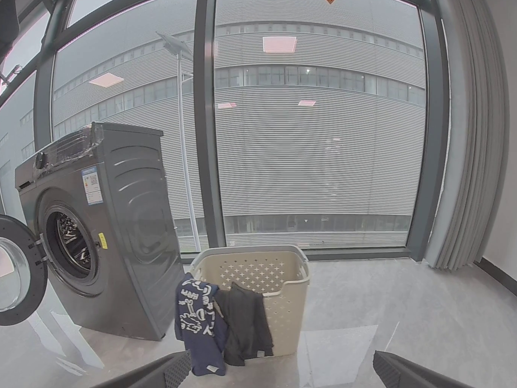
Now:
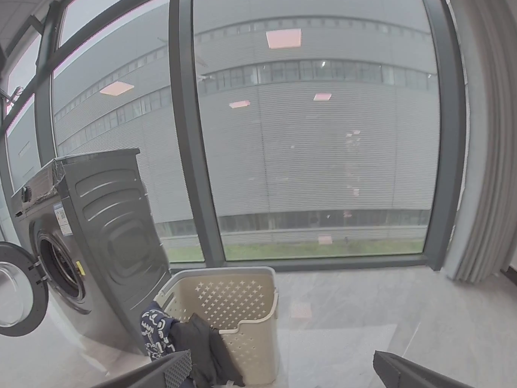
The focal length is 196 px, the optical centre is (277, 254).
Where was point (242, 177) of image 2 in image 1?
[249, 171]
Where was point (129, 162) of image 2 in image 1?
[155, 142]
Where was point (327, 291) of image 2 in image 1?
[326, 277]
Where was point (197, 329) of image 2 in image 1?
[242, 293]
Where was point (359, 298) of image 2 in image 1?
[356, 282]
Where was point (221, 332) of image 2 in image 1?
[264, 295]
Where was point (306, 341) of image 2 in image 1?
[317, 317]
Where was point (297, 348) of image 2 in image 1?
[310, 323]
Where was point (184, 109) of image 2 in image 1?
[203, 101]
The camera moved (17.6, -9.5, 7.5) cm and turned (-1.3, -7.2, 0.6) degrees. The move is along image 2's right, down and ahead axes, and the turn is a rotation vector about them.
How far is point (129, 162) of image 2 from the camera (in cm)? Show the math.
Match in image 1: (155, 142)
Lens distortion: too large to triangulate
Estimated depth ≈ 63.9 cm
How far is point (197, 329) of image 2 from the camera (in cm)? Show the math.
Match in image 1: (242, 293)
Lens distortion: too large to triangulate
Estimated depth ≈ 45.9 cm
